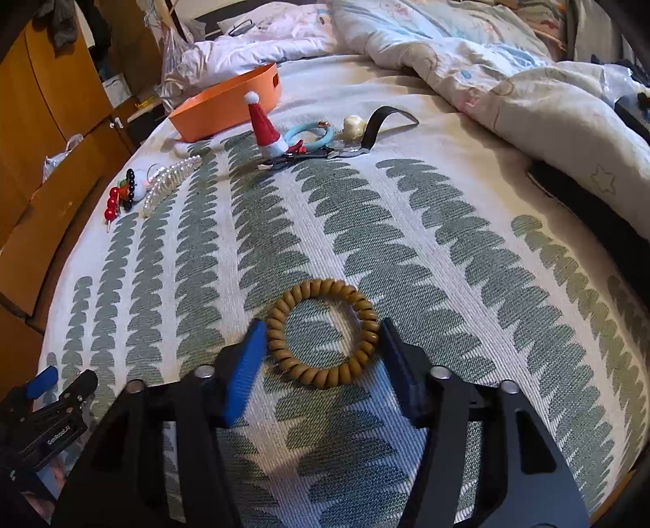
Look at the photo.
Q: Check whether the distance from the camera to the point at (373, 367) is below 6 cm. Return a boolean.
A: false
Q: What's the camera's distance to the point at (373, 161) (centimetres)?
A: about 19.9 cm
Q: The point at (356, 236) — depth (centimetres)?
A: about 15.3 cm
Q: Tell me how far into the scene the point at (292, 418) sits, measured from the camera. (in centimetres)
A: about 10.5 cm
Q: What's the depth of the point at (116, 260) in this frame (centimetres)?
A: about 21.8 cm
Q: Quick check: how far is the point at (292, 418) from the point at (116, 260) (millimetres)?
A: about 260 mm
